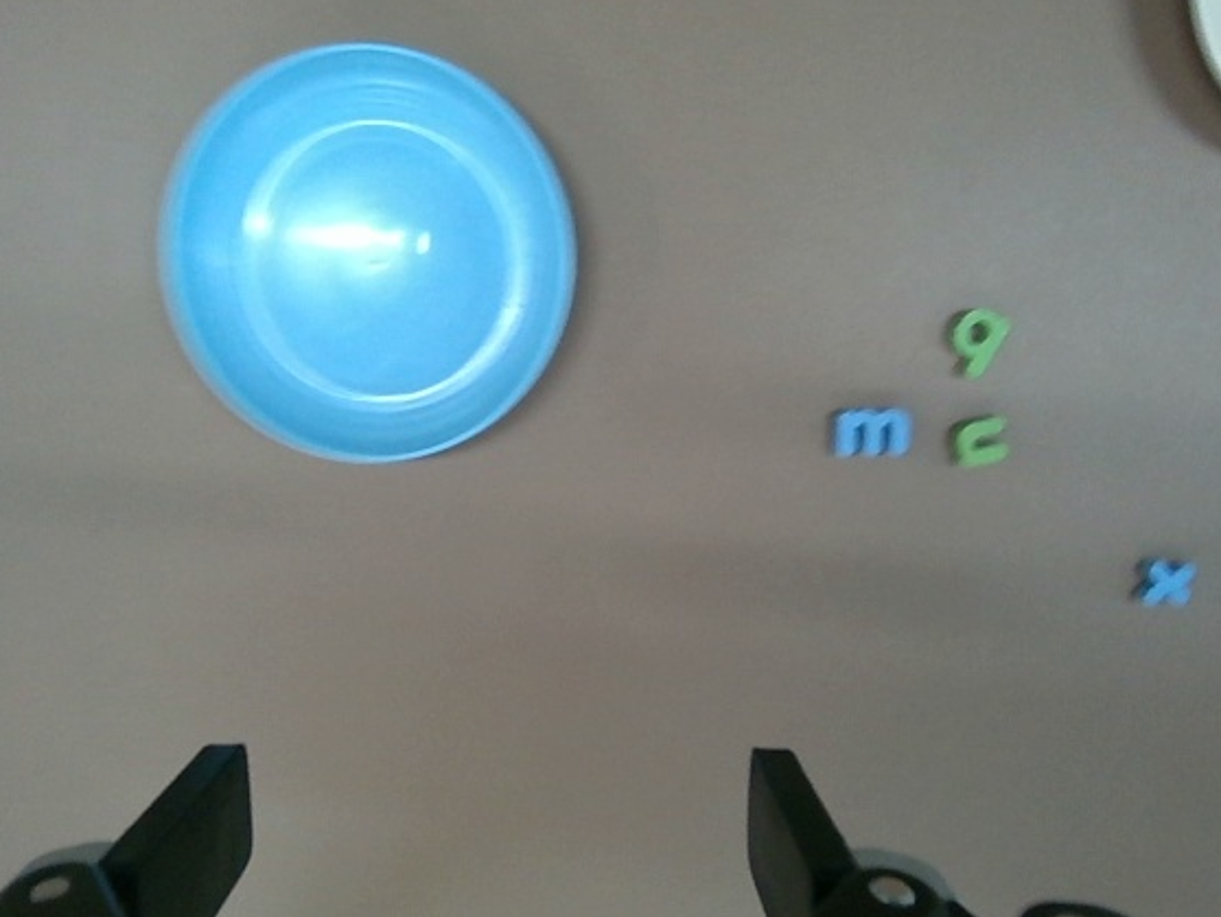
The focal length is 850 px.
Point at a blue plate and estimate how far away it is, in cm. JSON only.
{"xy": [366, 230], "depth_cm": 42.6}
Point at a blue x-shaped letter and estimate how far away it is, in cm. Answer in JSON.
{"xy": [1165, 585], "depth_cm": 46.1}
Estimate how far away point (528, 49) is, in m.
0.415
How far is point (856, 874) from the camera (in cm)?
11.1
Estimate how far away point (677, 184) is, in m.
0.428
